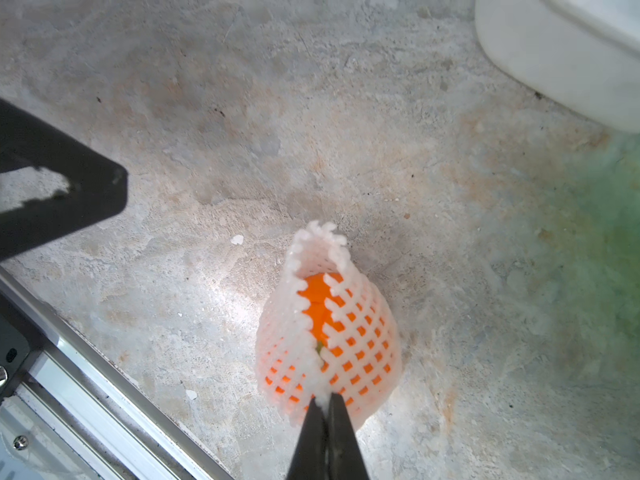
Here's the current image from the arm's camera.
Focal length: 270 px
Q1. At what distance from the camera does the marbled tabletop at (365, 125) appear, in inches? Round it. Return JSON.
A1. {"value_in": 7}

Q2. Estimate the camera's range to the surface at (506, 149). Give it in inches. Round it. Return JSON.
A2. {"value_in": 7}

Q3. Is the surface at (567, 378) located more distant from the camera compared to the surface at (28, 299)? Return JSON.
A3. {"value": false}

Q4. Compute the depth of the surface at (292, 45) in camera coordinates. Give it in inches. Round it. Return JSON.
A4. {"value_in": 8}

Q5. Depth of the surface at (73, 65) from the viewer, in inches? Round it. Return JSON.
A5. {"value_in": 8}

